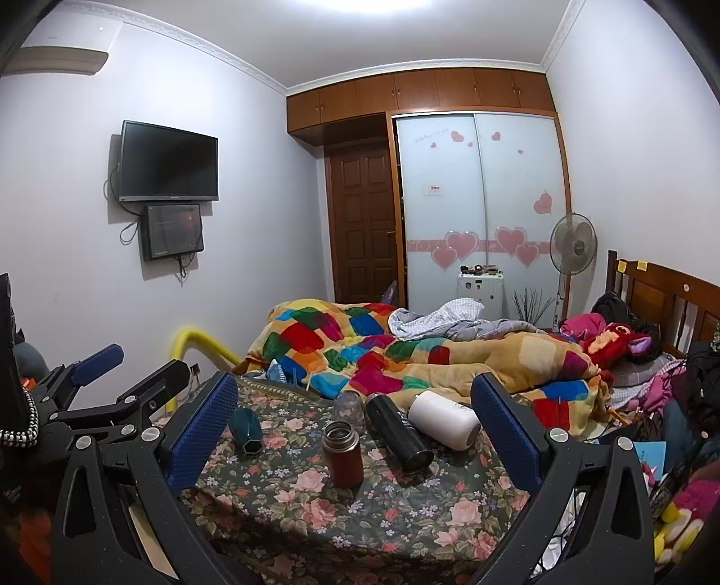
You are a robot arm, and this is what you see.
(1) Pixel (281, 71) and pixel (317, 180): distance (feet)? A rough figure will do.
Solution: Roughly 5 feet.
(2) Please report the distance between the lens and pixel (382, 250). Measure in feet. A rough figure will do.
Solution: Roughly 10 feet.
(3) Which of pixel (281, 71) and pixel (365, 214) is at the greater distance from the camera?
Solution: Pixel (365, 214).
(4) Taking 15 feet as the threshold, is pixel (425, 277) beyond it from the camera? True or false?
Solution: False.
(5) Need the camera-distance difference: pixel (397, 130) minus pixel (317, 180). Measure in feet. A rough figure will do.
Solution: Roughly -3 feet.
